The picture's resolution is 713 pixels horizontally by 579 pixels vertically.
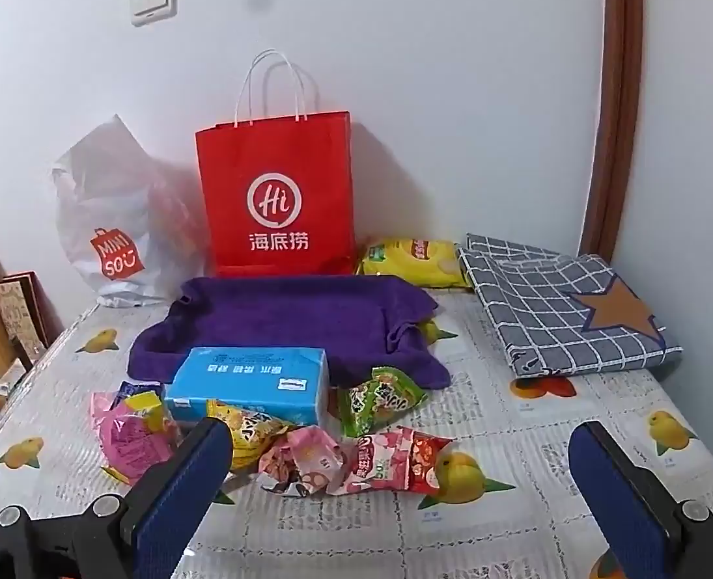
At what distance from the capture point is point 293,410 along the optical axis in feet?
1.13

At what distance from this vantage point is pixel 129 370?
1.501 ft

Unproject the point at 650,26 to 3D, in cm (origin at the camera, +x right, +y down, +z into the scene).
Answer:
(46.0, -44.7, 41.6)

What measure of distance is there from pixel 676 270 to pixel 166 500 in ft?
2.12

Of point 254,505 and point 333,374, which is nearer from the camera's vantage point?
point 254,505

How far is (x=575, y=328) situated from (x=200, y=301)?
549mm

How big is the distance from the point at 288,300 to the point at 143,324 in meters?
0.24

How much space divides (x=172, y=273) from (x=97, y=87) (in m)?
0.40

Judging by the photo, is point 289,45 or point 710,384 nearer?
point 710,384

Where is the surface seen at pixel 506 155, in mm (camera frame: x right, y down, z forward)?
(257, -238, 641)

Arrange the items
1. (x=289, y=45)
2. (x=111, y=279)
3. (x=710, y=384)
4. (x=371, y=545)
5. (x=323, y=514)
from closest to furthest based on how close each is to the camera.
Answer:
(x=371, y=545), (x=323, y=514), (x=710, y=384), (x=289, y=45), (x=111, y=279)

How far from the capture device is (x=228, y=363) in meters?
0.39

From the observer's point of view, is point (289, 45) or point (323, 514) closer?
point (323, 514)

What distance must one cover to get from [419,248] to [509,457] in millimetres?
404

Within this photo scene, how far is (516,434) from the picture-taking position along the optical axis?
35.6 centimetres

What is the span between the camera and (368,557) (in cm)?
25.4

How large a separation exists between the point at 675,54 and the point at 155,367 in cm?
84.6

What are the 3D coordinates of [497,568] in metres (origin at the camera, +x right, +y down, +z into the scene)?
(0.100, 0.209, 0.233)

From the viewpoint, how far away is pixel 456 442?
357 mm

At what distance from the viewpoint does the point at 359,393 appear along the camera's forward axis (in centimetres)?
37.8

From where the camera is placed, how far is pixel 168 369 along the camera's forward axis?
17.38 inches

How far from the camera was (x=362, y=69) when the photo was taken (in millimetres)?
574

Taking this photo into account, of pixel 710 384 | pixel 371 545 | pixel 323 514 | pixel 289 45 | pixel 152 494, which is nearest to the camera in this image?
pixel 152 494
